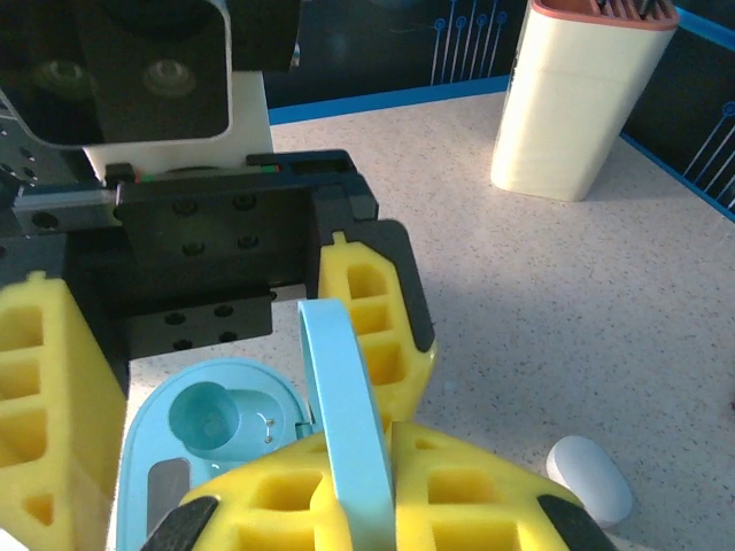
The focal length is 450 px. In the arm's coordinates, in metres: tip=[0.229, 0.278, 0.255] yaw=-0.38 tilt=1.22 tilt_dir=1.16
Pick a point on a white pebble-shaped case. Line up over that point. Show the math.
White pebble-shaped case: at (588, 475)
Going straight down, the gripper lands at: (375, 447)
Gap right in the picture ≈ 0.159 m
Gap up in the picture ≈ 0.072 m (measured in the arm's xy plane; from this camera angle, the point appears below the landing spot)
Picture right, in the arm's axes = (cos(yaw), sin(yaw)) = (cos(-0.38), sin(-0.38)) = (0.929, -0.371)
Picture up, in the arm's axes = (-sin(yaw), cos(yaw)) = (0.371, 0.929)
Move = gap right × picture right + gap up × picture up = 0.159 × (0.929, -0.371) + 0.072 × (0.371, 0.929) = (0.174, 0.008) m
New position = tip + move = (0.229, 0.278) + (0.174, 0.008) = (0.403, 0.286) m
Distance to move = √(0.174² + 0.008²) = 0.174 m
Lined up already (within 0.02 m)? 0.174 ≥ 0.02, so no
